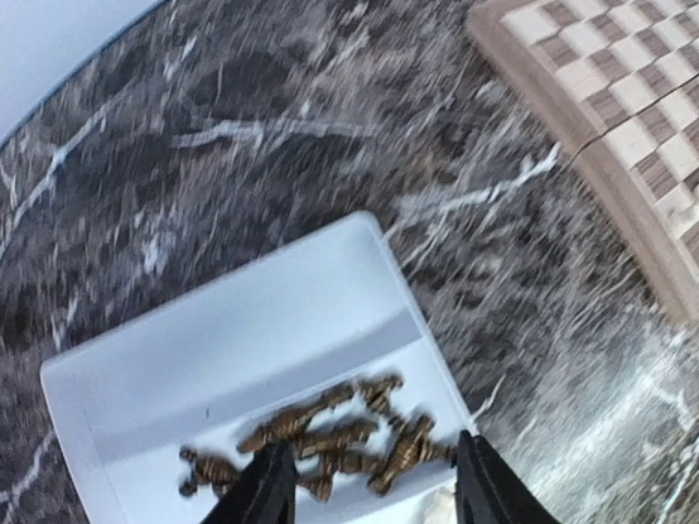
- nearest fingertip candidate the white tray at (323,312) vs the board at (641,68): the white tray
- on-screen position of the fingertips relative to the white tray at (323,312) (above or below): below
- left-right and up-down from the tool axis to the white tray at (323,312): 1.2 inches to the left, 2.8 inches down
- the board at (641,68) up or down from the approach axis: up
